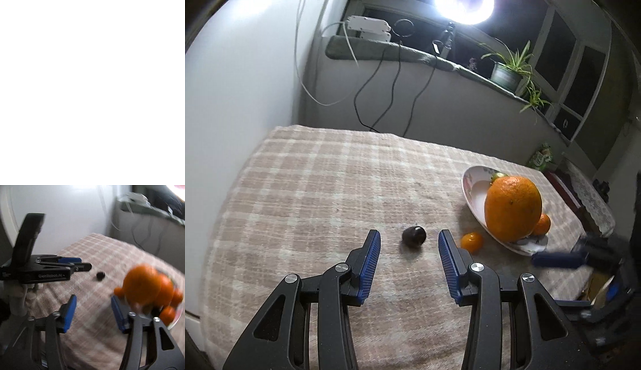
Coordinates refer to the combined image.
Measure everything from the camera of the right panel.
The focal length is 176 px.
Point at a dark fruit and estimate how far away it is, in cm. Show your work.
Pixel: (414, 236)
Edge pixels: (402, 231), (424, 241)
Size in the image = √((424 - 402)² + (241 - 231)²) = 24 px
True size ≈ 2.4 cm
Distance from the camera = focal length · true size / size in the image = 176 · 2.4 / 24 = 17.6 cm
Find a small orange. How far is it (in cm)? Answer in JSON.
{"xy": [471, 241], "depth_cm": 18.3}
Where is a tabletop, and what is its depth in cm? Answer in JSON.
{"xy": [305, 181], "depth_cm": 19.2}
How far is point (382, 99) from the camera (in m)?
0.50
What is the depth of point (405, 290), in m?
0.14
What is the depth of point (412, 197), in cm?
23.2
